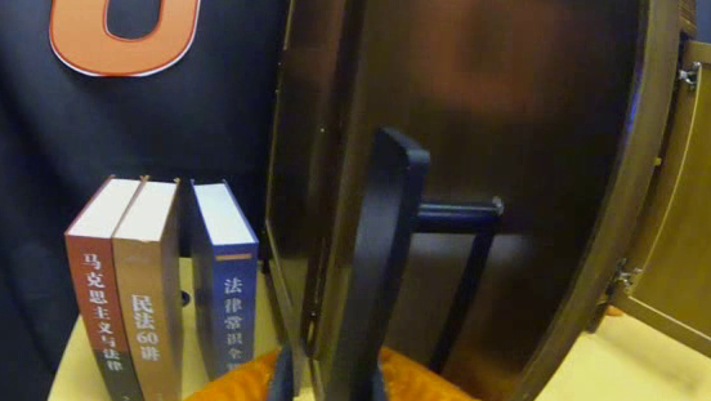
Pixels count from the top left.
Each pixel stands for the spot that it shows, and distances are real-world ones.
straight-line distance the point at x=1, y=215 to the point at x=3, y=38: 28.6 cm.
the point at x=139, y=96 depth value: 46.1 cm.
the point at x=187, y=10 observed depth: 44.4 cm.
